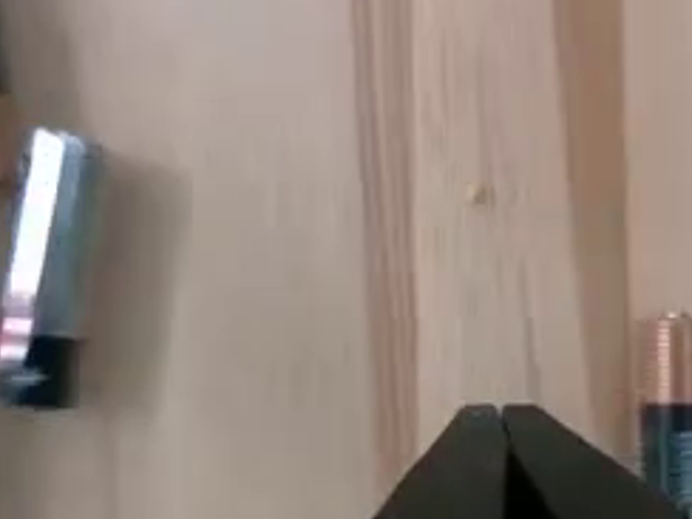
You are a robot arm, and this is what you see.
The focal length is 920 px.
Would pushing the copper-topped battery at <676, 336> to the left, as seen from the camera, move it toward the silvery battery at <58, 197>?
Answer:
yes
Is this statement false or true: the silvery battery at <58, 197> is not to the left of the copper-topped battery at <676, 336>?
Answer:
false
